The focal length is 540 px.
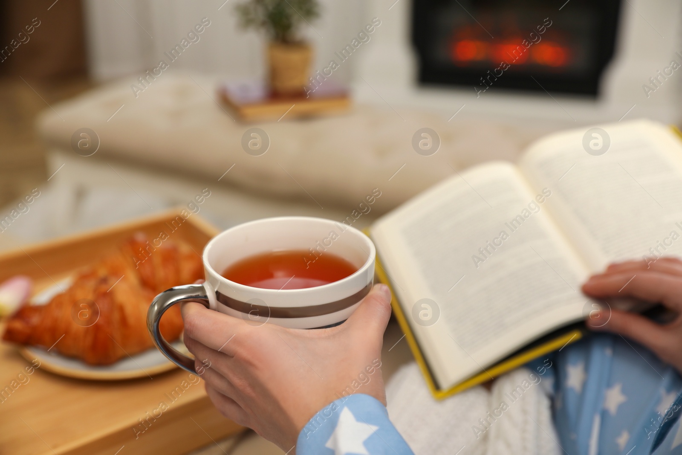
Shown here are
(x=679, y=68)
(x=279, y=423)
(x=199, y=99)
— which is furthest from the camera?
(x=679, y=68)

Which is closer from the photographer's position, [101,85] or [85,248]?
[85,248]

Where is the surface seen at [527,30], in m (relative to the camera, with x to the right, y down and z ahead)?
(0.85, -0.90, 2.47)

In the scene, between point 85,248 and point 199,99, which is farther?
point 199,99

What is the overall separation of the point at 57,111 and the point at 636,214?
139cm

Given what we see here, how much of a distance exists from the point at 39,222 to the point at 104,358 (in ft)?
5.05

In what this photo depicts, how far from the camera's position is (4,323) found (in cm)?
59

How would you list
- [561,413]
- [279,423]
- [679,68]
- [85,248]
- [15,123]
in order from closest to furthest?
[279,423] → [561,413] → [85,248] → [679,68] → [15,123]

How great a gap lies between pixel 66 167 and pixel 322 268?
4.21 ft

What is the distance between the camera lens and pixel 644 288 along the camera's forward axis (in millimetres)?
535

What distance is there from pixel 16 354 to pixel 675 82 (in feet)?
8.03

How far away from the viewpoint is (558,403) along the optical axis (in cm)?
55

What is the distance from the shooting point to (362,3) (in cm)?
285

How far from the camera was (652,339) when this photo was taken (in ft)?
1.74

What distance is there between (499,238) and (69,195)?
130 cm

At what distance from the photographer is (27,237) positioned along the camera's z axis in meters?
1.74

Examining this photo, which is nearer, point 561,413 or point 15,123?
point 561,413

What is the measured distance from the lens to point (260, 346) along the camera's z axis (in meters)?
0.33

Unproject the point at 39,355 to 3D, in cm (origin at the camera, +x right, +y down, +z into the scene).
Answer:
(-30, 13, 54)

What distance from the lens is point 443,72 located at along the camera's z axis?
2.56 metres

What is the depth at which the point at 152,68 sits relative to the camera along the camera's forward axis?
331cm

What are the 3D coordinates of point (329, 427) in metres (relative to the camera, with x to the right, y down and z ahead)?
(-0.01, 0.12, 0.33)

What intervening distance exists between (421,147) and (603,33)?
1.54 meters
